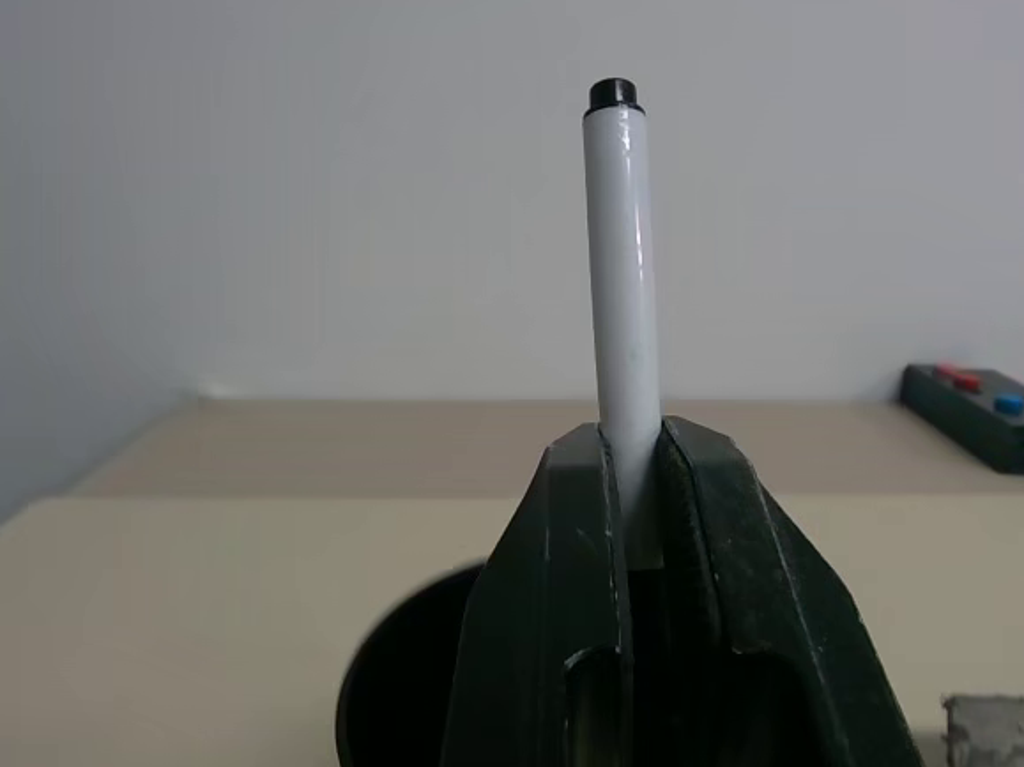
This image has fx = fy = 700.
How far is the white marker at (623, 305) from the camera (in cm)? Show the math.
Actual size ≈ 5.8 cm
Opposite edges: (612, 80), (634, 507)
Size in the image = √((634 - 612)² + (507 - 80)²) = 428 px
Distance from the camera = focal length × actual size / size in the image = 700 × 5.8 / 428 = 9.5 cm
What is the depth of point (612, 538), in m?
0.068
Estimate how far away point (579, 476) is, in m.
0.076
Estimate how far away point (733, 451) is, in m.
0.080
